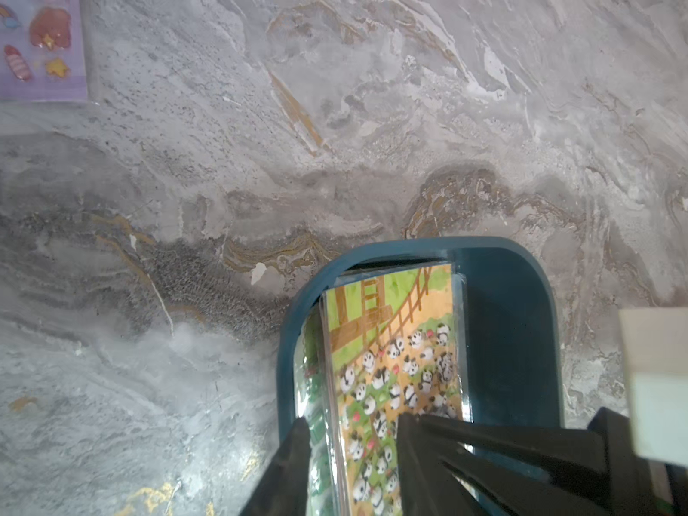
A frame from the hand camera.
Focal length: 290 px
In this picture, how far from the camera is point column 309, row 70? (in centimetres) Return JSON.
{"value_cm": 18}
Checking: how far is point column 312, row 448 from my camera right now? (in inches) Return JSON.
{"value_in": 6}
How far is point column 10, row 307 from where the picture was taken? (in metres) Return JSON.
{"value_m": 0.13}
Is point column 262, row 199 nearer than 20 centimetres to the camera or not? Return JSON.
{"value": true}
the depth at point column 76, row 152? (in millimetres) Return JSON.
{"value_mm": 143}
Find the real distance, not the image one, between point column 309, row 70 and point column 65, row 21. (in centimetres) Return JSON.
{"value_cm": 12}
